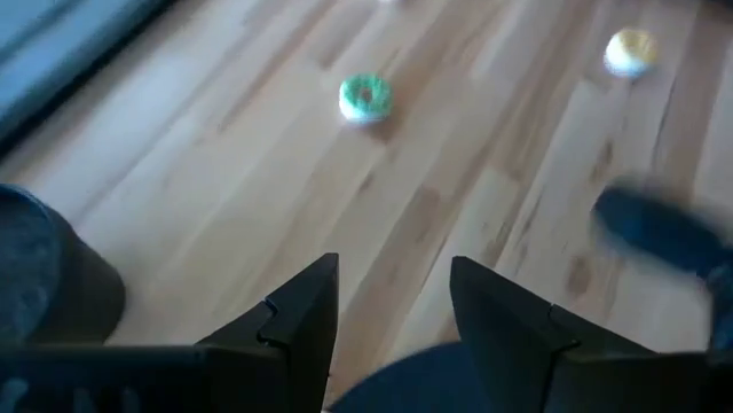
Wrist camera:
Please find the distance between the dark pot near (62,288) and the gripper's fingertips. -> 198 mm
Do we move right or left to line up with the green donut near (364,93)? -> Left
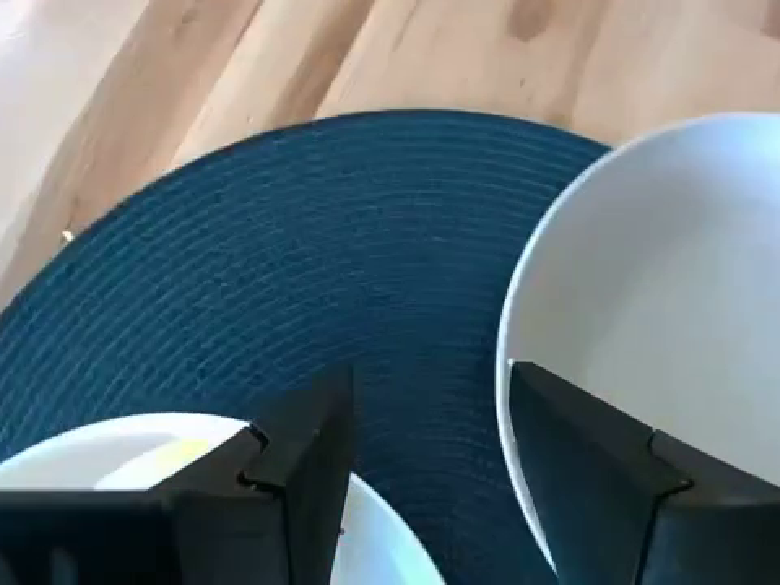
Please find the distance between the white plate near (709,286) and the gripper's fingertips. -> 163 mm
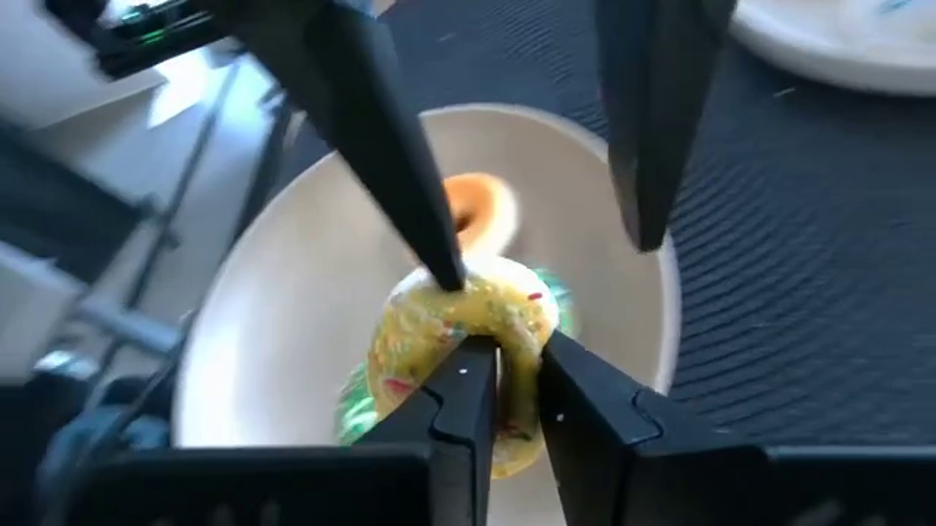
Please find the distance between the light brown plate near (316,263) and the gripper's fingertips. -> 140 mm
